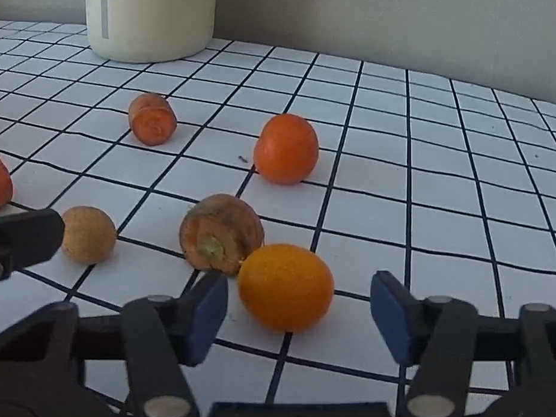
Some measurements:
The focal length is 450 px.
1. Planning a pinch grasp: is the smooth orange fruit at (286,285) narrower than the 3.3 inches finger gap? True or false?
True.
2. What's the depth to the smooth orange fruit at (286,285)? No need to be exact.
6 inches.
